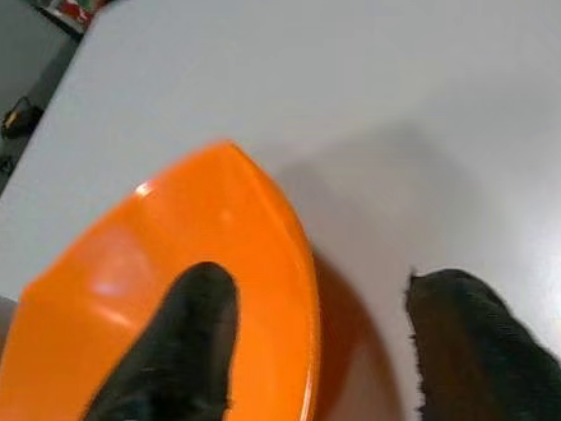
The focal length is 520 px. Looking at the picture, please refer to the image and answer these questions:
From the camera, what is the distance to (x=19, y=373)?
0.269m

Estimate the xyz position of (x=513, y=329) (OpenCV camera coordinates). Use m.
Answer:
(0.033, 0.017, 0.072)

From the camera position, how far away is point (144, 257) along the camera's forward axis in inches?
10.69

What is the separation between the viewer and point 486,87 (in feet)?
0.704

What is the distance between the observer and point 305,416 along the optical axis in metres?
0.133

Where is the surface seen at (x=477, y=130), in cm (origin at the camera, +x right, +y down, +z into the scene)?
(7.9, -3.2, 20.8)

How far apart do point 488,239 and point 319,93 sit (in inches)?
5.38

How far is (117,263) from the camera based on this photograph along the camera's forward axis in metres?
0.277

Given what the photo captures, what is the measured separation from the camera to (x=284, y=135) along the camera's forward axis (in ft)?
0.962

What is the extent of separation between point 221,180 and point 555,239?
5.26 inches

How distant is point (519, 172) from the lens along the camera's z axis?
0.620 ft

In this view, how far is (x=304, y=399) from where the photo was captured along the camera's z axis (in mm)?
138

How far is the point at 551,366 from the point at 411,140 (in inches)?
6.72

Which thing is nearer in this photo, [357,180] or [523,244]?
[523,244]

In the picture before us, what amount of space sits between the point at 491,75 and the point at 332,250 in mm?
98

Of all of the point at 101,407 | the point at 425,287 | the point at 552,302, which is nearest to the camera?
the point at 101,407

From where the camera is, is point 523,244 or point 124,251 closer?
point 523,244

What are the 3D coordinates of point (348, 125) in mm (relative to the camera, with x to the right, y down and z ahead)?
(34, -42, 259)

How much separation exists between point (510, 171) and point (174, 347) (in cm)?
16.0

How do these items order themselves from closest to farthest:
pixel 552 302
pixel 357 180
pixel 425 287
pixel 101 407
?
pixel 101 407 < pixel 425 287 < pixel 552 302 < pixel 357 180

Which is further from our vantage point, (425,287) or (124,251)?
(124,251)

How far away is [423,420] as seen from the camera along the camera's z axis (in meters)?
0.089

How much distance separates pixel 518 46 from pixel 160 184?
0.557 feet
